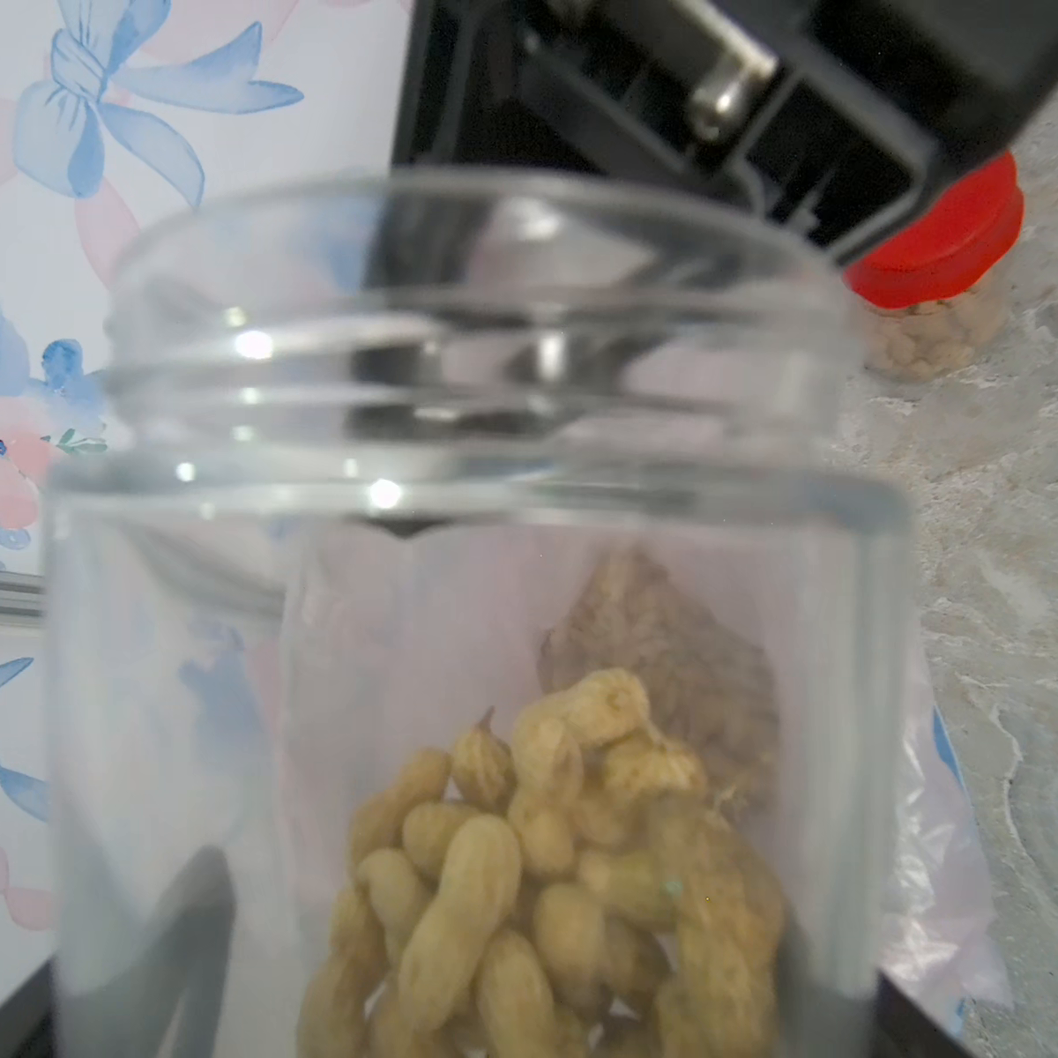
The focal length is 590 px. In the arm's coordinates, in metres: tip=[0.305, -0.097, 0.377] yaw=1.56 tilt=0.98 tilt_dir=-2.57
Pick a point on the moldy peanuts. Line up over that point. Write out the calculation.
Moldy peanuts: pixel (540, 870)
Where the gripper would land: (458, 873)
Error right in the picture ≈ 0.017 m
Error up in the picture ≈ 0.002 m
Picture right, in the arm's axes = (cos(yaw), sin(yaw)) = (cos(1.56), sin(1.56)) = (0.011, 1.000)
Picture up, in the arm's axes = (-sin(yaw), cos(yaw)) = (-1.000, 0.011)
Move = error right × picture right + error up × picture up = 0.017 × (0.011, 1.000) + 0.002 × (-1.000, 0.011) = (-0.002, 0.017) m
Goal = tip + move = (0.305, -0.097) + (-0.002, 0.017) = (0.303, -0.080) m
Distance to move = √((-0.002)² + 0.017²) = 0.017 m
Already lined up (within 0.02 m)? 0.017 < 0.02, so yes
